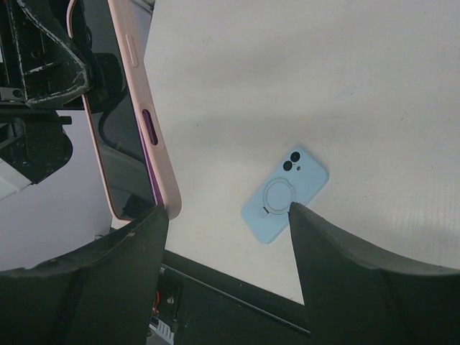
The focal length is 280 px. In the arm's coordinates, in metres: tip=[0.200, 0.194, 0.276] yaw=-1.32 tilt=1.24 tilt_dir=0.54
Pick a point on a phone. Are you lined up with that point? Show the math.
Phone: at (297, 179)
Spot straight below the gripper: (369, 231)
Error right in the image ≈ -0.086 m
Error up in the image ≈ 0.079 m
Image right, in the arm's axes = (cos(yaw), sin(yaw)) = (cos(-1.32), sin(-1.32)) = (0.248, -0.969)
Image up, in the arm's axes = (-sin(yaw), cos(yaw)) = (0.969, 0.248)
Move = error right · image right + error up · image up = -0.086 · (0.248, -0.969) + 0.079 · (0.969, 0.248) = (0.055, 0.103) m
Goal = tip + move = (0.200, 0.194) + (0.055, 0.103) = (0.255, 0.297) m
Length of the move = √(0.055² + 0.103²) = 0.117 m
Lined up (within 0.02 m)? 0.117 ≥ 0.02, so no
